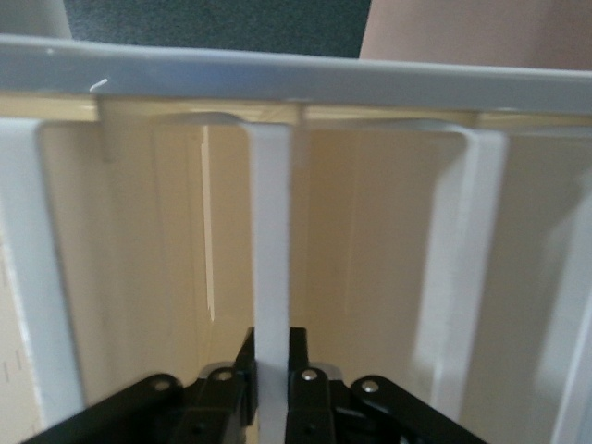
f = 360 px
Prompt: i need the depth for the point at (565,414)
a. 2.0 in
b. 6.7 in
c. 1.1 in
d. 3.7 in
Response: b. 6.7 in

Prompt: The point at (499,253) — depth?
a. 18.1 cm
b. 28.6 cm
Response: a. 18.1 cm

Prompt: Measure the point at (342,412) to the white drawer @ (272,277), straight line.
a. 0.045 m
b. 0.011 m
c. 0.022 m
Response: a. 0.045 m

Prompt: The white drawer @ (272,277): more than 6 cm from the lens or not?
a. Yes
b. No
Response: a. Yes

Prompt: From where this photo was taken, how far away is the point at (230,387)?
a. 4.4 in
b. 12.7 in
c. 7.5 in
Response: a. 4.4 in

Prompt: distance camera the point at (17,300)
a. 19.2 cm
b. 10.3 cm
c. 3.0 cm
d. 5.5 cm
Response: b. 10.3 cm

